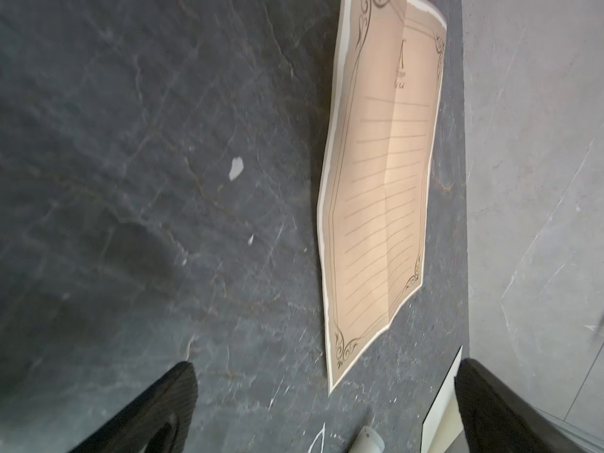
1. I need to point straight at the paper at 392,34. How much left/right, how much up/down? (Unit: cm)
right 4.3 cm and up 11.3 cm
2. Along the gripper's axis, how far is the paper at 392,34 ahead of the jaws? (Unit: cm)
13.6 cm
